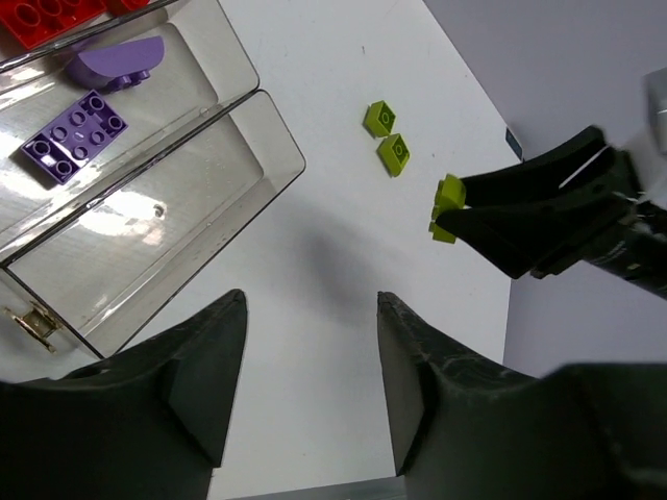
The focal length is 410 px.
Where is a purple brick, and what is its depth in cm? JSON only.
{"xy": [87, 127], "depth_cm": 27.4}
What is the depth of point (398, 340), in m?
0.10
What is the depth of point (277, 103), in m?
0.42
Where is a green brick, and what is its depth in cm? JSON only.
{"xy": [394, 153], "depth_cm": 53.3}
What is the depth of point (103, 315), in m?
0.30
